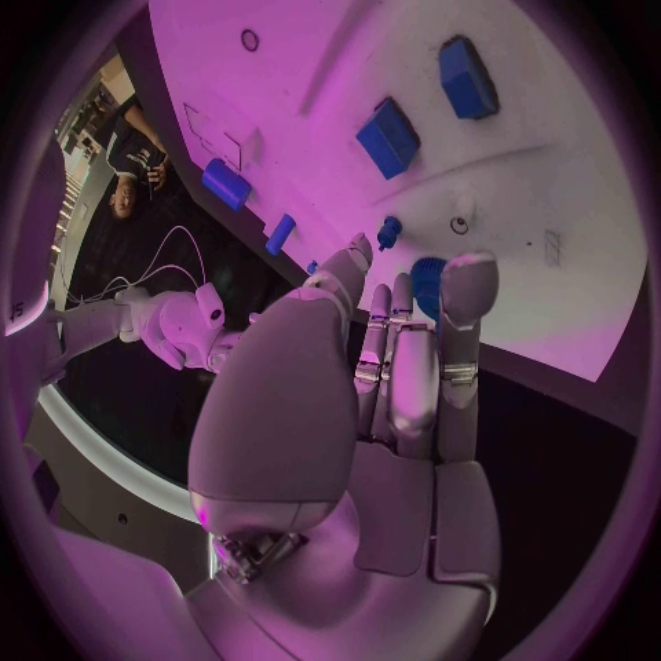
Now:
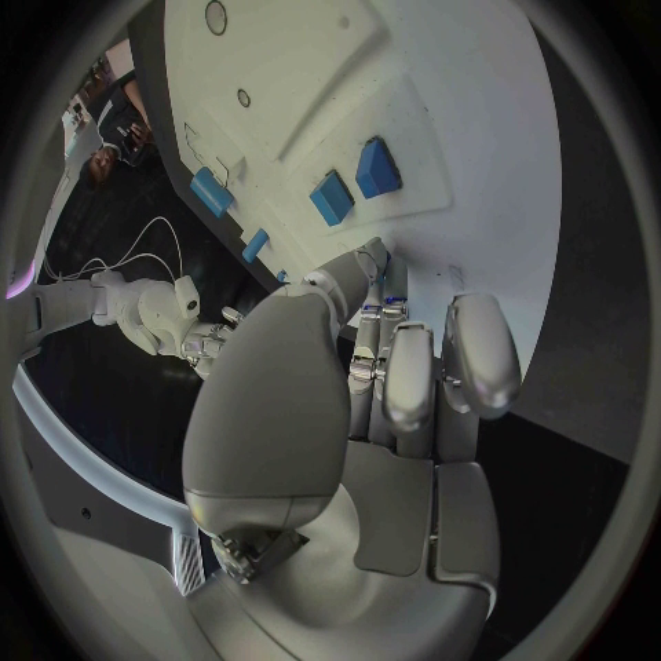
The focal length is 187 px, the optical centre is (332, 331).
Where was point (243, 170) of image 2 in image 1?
[257, 145]
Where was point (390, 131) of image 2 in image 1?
[478, 26]
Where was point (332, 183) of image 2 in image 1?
[388, 117]
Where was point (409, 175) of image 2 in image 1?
[508, 93]
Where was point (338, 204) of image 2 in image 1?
[400, 142]
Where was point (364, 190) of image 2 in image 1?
[456, 102]
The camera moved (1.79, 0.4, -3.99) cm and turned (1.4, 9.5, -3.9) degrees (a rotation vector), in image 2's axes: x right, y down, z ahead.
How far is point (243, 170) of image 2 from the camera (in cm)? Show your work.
Match in image 1: (257, 145)
Lens distortion: too large to triangulate
Depth by eye: about 15.9 cm
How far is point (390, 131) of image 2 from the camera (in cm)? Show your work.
Match in image 1: (478, 26)
Lens distortion: too large to triangulate
Depth by eye: about 6.3 cm
